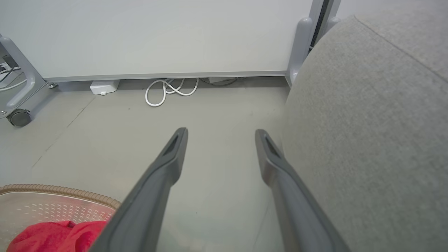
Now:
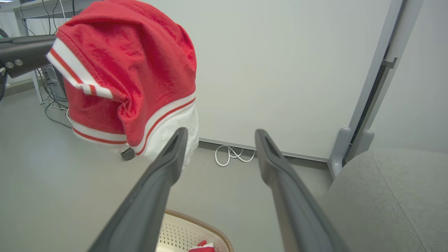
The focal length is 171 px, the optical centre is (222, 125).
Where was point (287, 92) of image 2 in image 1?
out of view
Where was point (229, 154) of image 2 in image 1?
[165, 90]
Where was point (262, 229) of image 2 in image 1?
[209, 172]
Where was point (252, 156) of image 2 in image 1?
[195, 87]
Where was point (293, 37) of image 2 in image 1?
out of view
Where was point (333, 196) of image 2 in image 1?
[291, 108]
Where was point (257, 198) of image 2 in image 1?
[201, 136]
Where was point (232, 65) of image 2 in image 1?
out of view
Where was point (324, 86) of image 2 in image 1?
out of view
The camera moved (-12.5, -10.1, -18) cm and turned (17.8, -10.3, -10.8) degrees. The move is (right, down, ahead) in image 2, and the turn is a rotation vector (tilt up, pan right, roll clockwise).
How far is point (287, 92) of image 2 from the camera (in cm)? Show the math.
Match in image 1: out of view, so can't triangulate
Estimated depth ≈ 64.4 cm
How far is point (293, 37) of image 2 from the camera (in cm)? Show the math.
Match in image 1: out of view, so can't triangulate
Estimated depth ≈ 55.5 cm
